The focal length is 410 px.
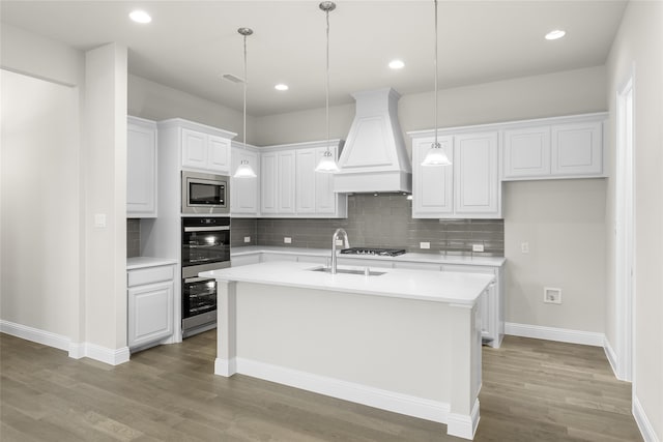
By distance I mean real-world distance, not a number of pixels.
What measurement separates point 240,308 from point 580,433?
2567 mm

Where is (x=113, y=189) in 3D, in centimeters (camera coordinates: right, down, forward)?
(-198, -28, 377)

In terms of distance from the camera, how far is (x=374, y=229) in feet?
18.3

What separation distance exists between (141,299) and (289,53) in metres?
2.81

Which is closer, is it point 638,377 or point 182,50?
point 638,377

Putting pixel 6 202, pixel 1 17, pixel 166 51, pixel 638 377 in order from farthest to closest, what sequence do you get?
1. pixel 6 202
2. pixel 166 51
3. pixel 1 17
4. pixel 638 377

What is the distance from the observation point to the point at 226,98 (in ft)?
18.3

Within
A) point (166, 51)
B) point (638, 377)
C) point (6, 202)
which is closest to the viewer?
point (638, 377)

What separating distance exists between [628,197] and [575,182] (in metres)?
1.08

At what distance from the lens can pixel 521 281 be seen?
467 centimetres

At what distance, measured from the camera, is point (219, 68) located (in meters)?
4.43

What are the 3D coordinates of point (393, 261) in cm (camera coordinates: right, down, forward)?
(69, 45, 466)

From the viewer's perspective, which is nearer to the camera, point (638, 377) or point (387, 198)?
point (638, 377)

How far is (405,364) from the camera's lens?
2832 mm

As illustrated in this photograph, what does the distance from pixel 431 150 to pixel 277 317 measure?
1771 millimetres

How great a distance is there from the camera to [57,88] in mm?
4082

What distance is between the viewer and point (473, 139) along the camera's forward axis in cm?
461

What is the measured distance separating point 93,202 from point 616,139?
4801mm

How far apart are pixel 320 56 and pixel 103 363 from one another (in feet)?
11.6

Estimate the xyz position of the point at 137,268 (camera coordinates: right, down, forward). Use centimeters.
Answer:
(-188, 46, 402)

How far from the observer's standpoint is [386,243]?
5.48 meters

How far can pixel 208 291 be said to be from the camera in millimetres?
4836

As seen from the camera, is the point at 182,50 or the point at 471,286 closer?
the point at 471,286
